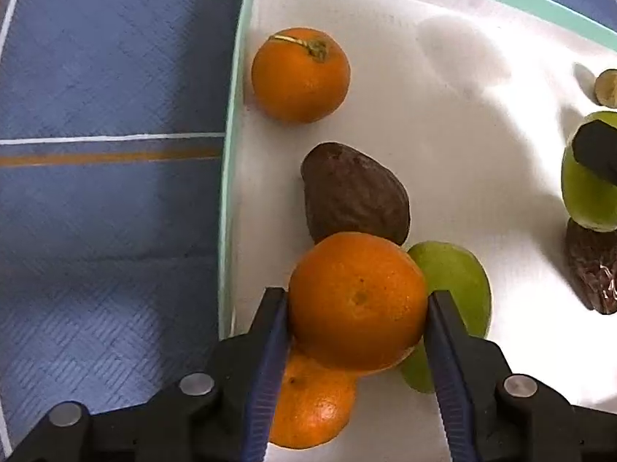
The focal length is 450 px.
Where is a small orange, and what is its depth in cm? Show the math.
Position in the image: (298, 68)
Edge pixels: (251, 75), (350, 75)
Span in pixels = 350 - 251 = 99 px
Real span: about 3.5 cm
Distance from the camera = focal length * real span / span in pixels = 450 * 3.5 / 99 = 15.9 cm
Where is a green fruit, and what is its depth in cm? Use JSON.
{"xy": [448, 266], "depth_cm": 14.2}
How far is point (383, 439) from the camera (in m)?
0.146
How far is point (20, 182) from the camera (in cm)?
12.7
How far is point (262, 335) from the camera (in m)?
0.092
